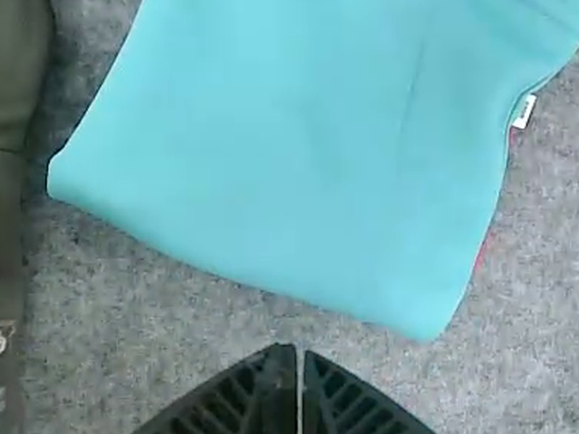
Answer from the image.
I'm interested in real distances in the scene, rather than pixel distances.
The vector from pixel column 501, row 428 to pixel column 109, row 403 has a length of 17.6 centimetres.
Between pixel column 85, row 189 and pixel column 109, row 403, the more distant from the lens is pixel column 109, row 403.
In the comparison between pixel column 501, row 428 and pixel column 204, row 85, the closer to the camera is pixel column 204, row 85.
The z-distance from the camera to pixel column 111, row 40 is 26.3 centimetres.
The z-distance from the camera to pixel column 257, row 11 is 23.1 centimetres.
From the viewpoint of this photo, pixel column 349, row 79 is 23.6 centimetres away.
